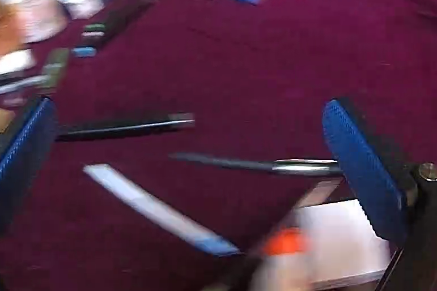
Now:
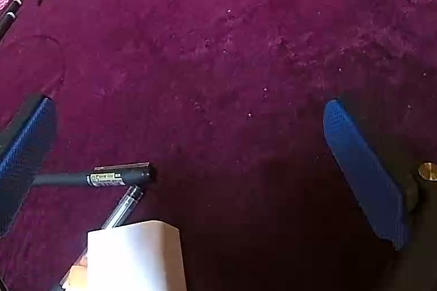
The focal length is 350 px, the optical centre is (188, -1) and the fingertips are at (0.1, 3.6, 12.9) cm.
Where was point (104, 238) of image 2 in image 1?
[322, 211]
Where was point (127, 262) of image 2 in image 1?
[347, 231]
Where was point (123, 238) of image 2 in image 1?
[343, 212]
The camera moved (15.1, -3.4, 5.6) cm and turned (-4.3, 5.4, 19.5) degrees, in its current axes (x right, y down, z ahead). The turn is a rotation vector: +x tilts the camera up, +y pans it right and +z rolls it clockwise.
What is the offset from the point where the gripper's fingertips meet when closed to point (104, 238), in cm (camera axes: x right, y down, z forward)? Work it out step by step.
Match in image 1: (322, 211)
Lens distortion: too large to triangulate
Estimated depth ≈ 14.3 cm
Right of the camera ≈ -4.3 cm
Down from the camera ≈ 12.1 cm
Offset = (right, down, depth) - fingertips = (-4.3, 12.1, 14.3) - (0.1, 3.6, 12.9) = (-4.4, 8.5, 1.4) cm
Between the fingers? no
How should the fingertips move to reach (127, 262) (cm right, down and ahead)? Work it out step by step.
Match in image 1: (347, 231)
Lens distortion: too large to triangulate
Estimated depth ≈ 12.8 cm
Right of the camera ≈ -2.9 cm
Down from the camera ≈ 12.3 cm
Offset = (right, down, depth) - fingertips = (-2.9, 12.3, 12.8) - (0.1, 3.6, 12.9) = (-3.0, 8.7, -0.1) cm
Between the fingers? no
